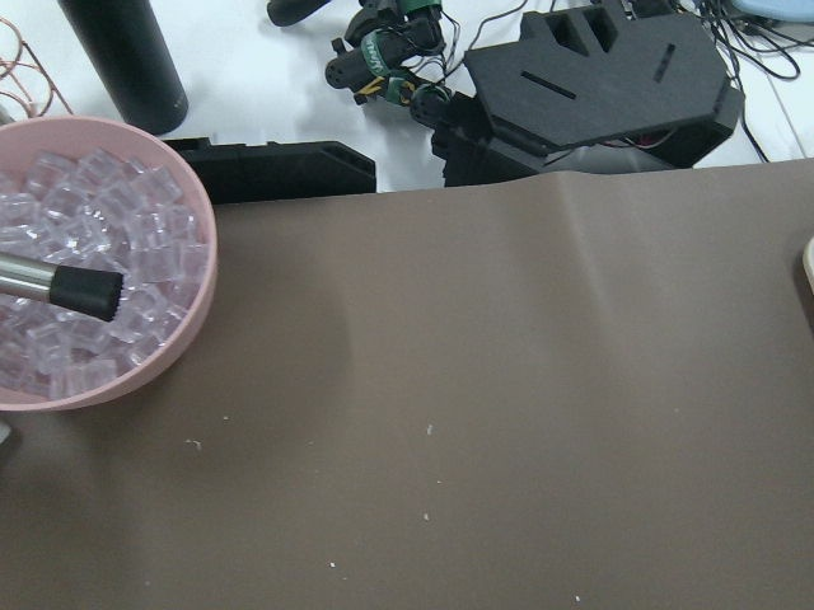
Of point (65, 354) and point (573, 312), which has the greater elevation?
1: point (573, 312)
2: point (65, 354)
2
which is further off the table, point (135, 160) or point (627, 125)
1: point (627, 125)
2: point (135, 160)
2
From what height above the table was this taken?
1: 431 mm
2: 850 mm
1
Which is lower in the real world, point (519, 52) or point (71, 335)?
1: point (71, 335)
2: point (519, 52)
2
